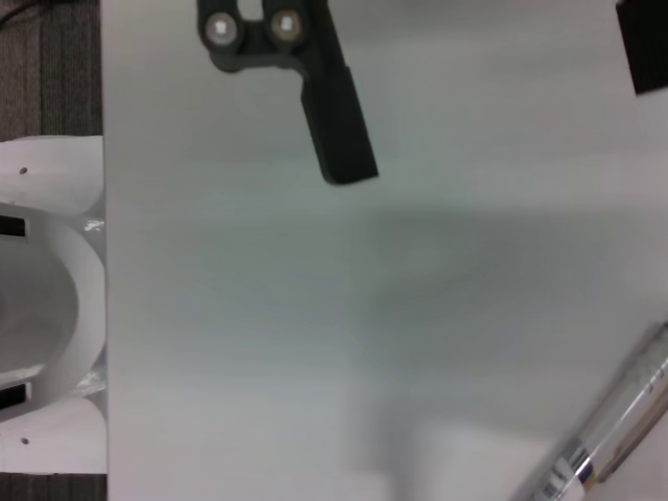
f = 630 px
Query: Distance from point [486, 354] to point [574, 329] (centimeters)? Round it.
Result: Approximately 3 cm
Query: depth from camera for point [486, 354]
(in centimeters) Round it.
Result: Approximately 19 cm
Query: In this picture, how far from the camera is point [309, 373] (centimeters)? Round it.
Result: Approximately 20 cm
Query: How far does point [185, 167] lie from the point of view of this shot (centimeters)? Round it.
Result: Approximately 21 cm
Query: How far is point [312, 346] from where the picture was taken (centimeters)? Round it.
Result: Approximately 20 cm
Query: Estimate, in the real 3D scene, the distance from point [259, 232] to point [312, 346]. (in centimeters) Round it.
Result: Approximately 4 cm
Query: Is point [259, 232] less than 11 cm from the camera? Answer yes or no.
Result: No
